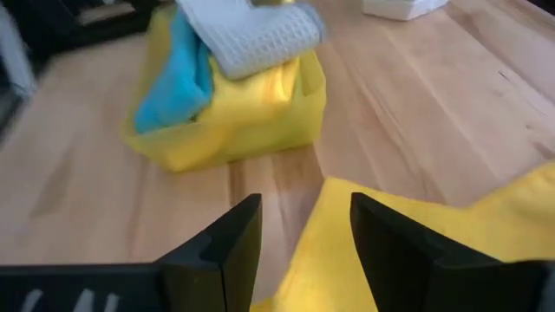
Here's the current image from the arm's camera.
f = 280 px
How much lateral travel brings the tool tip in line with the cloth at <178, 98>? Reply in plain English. Lining my fingers up with the cloth at <178, 98> takes a sideways move of 100 millimeters left.
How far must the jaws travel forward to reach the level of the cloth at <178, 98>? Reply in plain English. Projected onto the approach axis, the distance from the fingertips to the cloth at <178, 98> comes to 147 millimeters.
